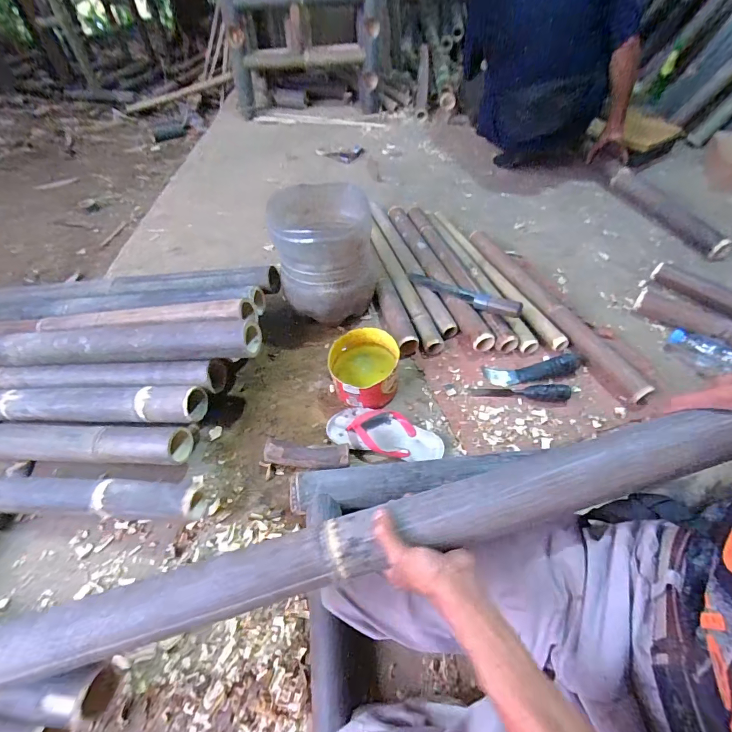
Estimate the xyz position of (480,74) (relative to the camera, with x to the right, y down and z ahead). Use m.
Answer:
(0.414, -1.049, 1.398)

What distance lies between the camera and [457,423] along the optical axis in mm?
791

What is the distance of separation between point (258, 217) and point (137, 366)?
0.778 m

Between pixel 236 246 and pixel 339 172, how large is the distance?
54.5cm

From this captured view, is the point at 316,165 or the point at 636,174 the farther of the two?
the point at 316,165

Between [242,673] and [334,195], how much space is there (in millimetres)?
919

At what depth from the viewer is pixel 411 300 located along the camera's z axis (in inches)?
37.53

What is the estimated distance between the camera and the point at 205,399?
0.747 meters

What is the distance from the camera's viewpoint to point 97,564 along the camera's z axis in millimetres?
649

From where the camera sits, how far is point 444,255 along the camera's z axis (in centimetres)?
105.1

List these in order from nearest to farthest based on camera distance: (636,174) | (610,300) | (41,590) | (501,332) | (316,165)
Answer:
1. (41,590)
2. (501,332)
3. (610,300)
4. (636,174)
5. (316,165)

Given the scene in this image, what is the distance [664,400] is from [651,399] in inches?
0.82

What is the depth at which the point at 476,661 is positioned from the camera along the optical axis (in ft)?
1.013

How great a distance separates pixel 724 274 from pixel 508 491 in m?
1.008

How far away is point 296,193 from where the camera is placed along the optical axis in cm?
89.9

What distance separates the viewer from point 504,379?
32.82 inches

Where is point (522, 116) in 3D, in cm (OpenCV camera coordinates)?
(46.8, -74.5, 115.7)

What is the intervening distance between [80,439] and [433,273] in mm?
839

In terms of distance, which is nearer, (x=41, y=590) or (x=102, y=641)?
(x=102, y=641)

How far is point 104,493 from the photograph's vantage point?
2.077ft

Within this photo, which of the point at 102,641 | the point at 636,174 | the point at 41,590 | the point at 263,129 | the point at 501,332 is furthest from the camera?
the point at 263,129

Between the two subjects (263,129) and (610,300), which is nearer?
(610,300)

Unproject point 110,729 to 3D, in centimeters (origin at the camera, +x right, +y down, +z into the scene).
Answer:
(-34.0, 48.3, 51.5)
